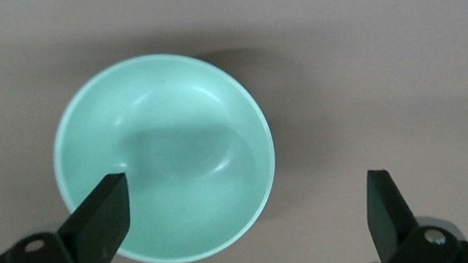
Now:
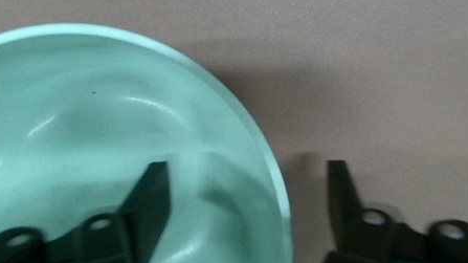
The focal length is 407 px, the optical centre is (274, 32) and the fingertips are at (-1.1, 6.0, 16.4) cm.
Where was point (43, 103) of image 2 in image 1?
[138, 88]
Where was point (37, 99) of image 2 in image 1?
[135, 86]
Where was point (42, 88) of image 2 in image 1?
[139, 80]
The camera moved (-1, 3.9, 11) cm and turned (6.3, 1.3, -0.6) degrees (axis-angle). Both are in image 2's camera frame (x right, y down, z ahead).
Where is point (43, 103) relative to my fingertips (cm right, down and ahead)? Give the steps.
Match in image 1: (138, 88)
Lens distortion: small
Corrected for the turn = (138, 88) rotated by (-6.3, -1.3, 0.6) degrees = (124, 134)
Disparity in x = 124 - 43 = 81 px
Pixels from centre = 124 - 274 = -150 px
Depth = (focal length * move right - pixels from centre * move ahead) / disparity = (407 * (-1) - (-150) * 11) / 81 = (-407 - (-1650)) / 81 = 1243 / 81 = 15.3 cm
Right of the camera = (x - centre x) * depth / focal length = (43 - 274) * 15.3 / 407 = -8.7 cm
Down from the camera = (y - centre y) * depth / focal length = (103 - 32) * 15.3 / 407 = 2.7 cm
From the fingertips = (right, down, depth) - fingertips = (-8.7, 2.7, 15.3) - (-1.1, 6.0, 16.4) = (-7.6, -3.3, -1.1) cm
Would closing now pinch that exact spot? no
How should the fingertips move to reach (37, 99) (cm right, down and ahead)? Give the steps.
Match in image 1: (135, 86)
Lens distortion: small
Corrected for the turn = (135, 86) rotated by (-6.3, -1.3, 0.6) degrees = (121, 131)
Disparity in x = 121 - 37 = 84 px
Pixels from centre = 121 - 274 = -153 px
Depth = (focal length * move right - pixels from centre * move ahead) / disparity = (407 * (-1) - (-153) * 11) / 84 = (-407 - (-1683)) / 84 = 1276 / 84 = 15.2 cm
Right of the camera = (x - centre x) * depth / focal length = (37 - 274) * 15.2 / 407 = -8.9 cm
Down from the camera = (y - centre y) * depth / focal length = (99 - 32) * 15.2 / 407 = 2.5 cm
From the fingertips = (right, down, depth) - fingertips = (-8.9, 2.5, 15.2) - (-1.1, 6.0, 16.4) = (-7.8, -3.5, -1.2) cm
Would closing now pinch that exact spot? no
